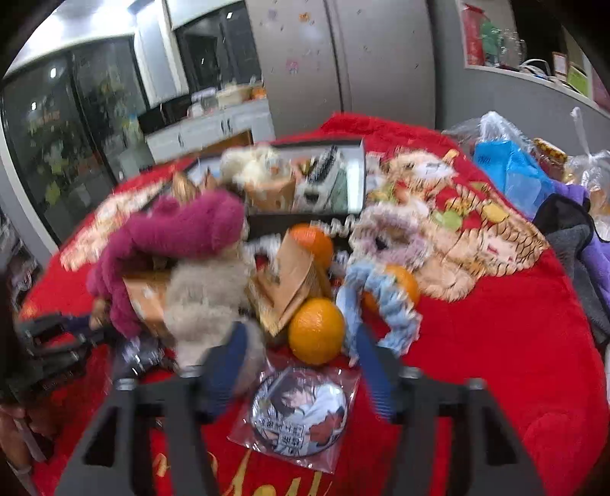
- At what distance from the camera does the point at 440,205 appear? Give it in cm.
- 23.0 cm
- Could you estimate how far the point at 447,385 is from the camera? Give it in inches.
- 2.5 in
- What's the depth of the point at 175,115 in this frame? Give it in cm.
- 148.6 cm
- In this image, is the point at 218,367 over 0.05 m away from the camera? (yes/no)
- Yes
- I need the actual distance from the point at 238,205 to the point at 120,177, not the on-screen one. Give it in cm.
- 223.2 cm
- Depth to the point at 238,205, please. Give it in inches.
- 5.5 in
